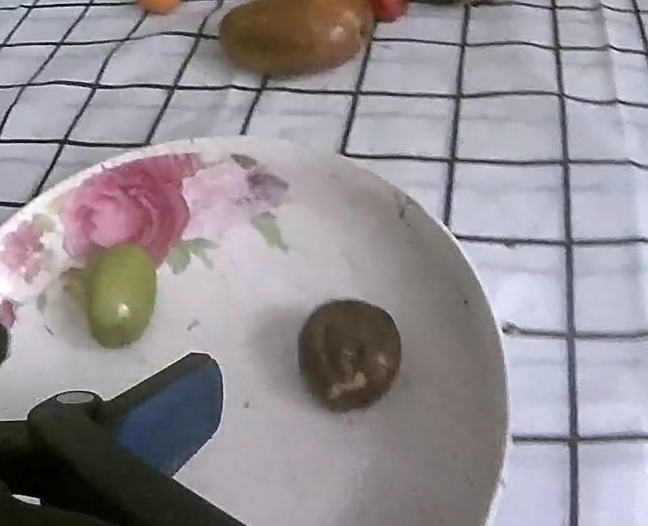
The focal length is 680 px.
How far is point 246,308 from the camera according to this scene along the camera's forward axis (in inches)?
9.62

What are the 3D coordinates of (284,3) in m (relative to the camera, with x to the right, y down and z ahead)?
(-0.021, -0.119, 0.306)

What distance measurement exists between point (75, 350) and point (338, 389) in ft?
0.340

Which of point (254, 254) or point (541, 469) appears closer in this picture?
point (541, 469)

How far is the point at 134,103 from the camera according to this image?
0.331 metres

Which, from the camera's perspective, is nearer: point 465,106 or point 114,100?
point 465,106

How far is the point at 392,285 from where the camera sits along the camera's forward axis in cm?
23.0

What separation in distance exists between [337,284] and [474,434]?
0.077 m

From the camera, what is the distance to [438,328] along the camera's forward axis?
0.214m

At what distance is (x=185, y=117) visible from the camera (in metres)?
0.319

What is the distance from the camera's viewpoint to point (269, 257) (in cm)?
25.4

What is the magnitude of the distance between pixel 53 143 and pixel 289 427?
195 mm

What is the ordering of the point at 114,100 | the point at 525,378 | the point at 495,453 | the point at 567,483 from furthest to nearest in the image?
1. the point at 114,100
2. the point at 525,378
3. the point at 567,483
4. the point at 495,453

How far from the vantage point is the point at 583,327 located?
8.88 inches

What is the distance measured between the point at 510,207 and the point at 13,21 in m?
0.338

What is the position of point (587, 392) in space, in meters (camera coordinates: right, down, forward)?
(0.084, 0.044, 0.211)

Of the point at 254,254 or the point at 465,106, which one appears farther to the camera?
the point at 465,106

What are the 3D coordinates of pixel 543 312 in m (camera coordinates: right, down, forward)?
(0.076, 0.018, 0.233)

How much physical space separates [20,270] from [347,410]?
0.136 m

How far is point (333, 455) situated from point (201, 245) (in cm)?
9.7

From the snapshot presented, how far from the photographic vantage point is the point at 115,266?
0.234 m

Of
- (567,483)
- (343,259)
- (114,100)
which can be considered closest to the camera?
(567,483)

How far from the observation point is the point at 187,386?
0.120m
